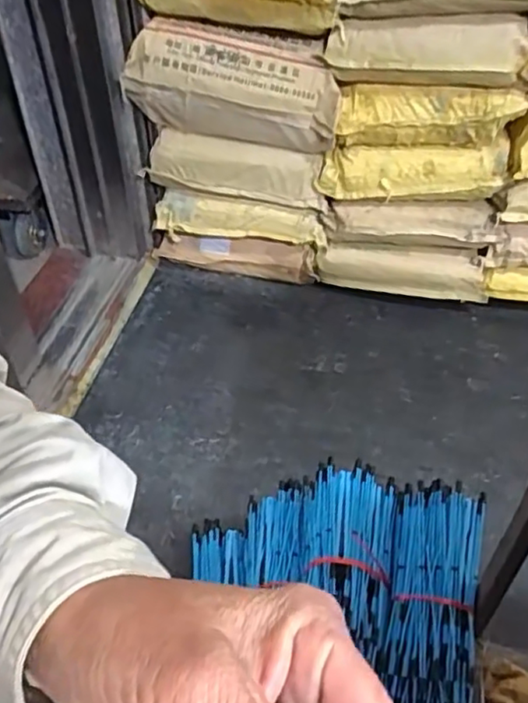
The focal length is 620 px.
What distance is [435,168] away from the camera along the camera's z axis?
1.359m

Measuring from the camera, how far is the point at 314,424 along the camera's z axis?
4.099ft

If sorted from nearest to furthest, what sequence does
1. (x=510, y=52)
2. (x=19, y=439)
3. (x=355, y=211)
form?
(x=19, y=439) → (x=510, y=52) → (x=355, y=211)

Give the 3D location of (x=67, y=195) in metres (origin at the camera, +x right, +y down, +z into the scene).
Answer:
(-0.489, -0.390, 1.571)

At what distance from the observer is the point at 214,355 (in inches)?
56.41

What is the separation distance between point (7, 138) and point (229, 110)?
88.9cm

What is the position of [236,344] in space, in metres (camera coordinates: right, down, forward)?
(-0.064, -0.016, 1.455)

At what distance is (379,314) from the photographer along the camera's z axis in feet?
4.951

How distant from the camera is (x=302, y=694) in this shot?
173 millimetres

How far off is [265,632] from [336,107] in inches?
50.54

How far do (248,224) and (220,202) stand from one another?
0.087m

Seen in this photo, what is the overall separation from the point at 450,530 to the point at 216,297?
938 millimetres

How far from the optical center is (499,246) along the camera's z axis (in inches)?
56.03

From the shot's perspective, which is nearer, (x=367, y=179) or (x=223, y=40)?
(x=223, y=40)

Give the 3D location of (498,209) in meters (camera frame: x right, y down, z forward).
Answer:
(0.522, -0.318, 1.375)

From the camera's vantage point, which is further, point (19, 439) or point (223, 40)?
point (223, 40)

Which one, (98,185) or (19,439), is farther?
(98,185)

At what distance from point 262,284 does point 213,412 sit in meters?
0.412

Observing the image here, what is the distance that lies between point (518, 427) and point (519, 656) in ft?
1.831

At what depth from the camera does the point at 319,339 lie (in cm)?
145.1

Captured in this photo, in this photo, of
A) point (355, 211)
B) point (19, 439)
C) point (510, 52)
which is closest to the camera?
point (19, 439)

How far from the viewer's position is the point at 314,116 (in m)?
1.323

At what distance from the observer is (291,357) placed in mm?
1414
